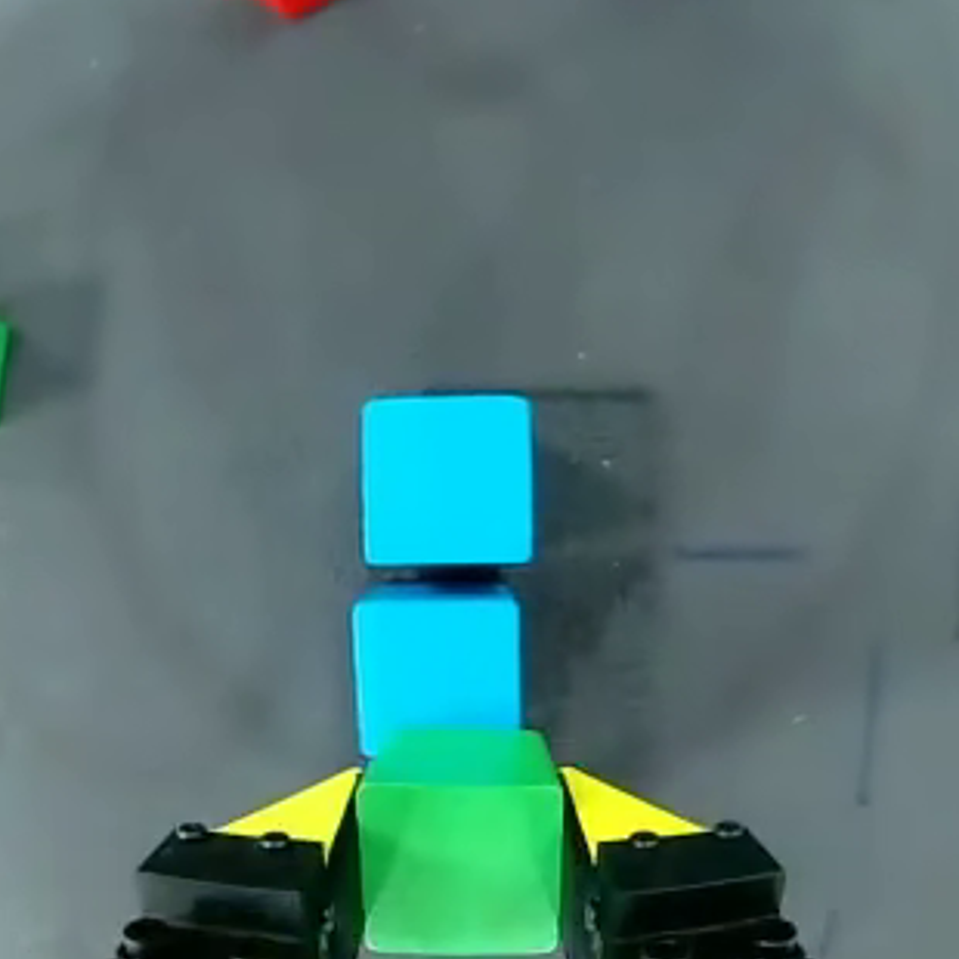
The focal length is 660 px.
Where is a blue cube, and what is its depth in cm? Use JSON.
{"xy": [447, 462], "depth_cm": 11.4}
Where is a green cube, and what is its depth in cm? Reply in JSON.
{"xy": [459, 808], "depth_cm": 8.7}
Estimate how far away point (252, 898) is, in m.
0.063
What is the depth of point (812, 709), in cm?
14.7
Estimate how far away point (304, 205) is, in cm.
14.0
